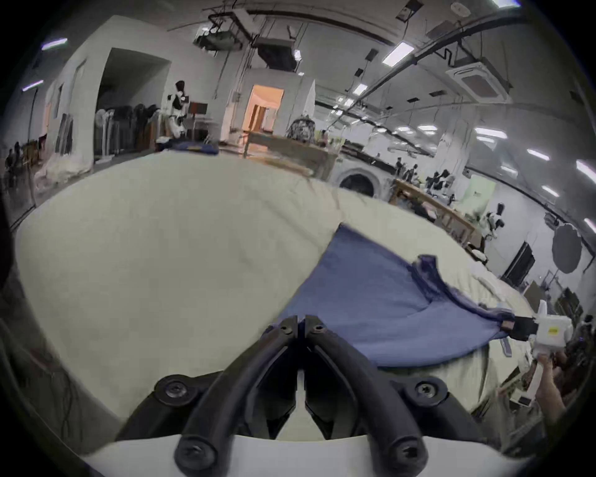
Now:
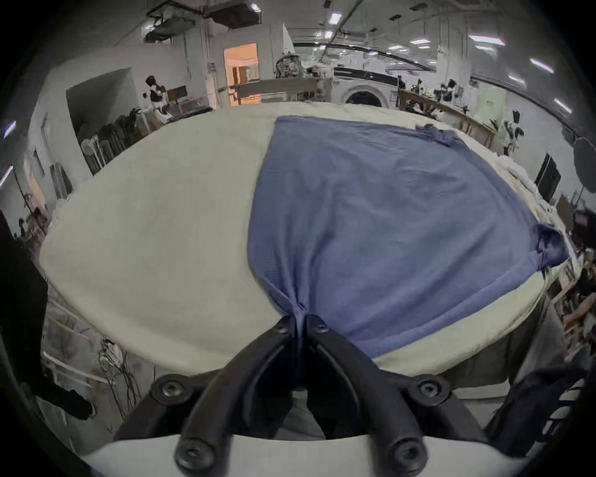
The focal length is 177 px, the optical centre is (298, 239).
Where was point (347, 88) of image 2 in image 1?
[348, 168]
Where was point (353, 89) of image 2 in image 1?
[352, 171]
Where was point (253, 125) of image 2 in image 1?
[246, 210]
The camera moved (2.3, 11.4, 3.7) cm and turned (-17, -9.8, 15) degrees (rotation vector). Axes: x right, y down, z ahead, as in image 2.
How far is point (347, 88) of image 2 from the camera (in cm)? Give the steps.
Same point in image 1: (348, 168)
Lens distortion: too large to triangulate
Depth ≈ 108.7 cm
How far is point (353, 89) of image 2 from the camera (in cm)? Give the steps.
Same point in image 1: (352, 171)
Lens distortion: too large to triangulate
Depth ≈ 109.5 cm
